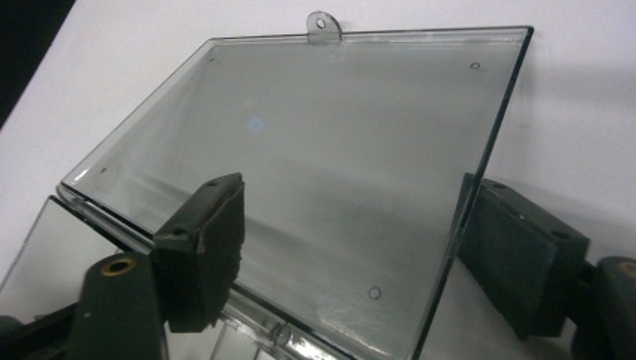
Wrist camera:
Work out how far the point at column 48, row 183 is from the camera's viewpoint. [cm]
26.7 cm
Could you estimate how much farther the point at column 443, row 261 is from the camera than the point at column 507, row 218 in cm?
3.6 cm
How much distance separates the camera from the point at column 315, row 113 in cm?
15.4 cm
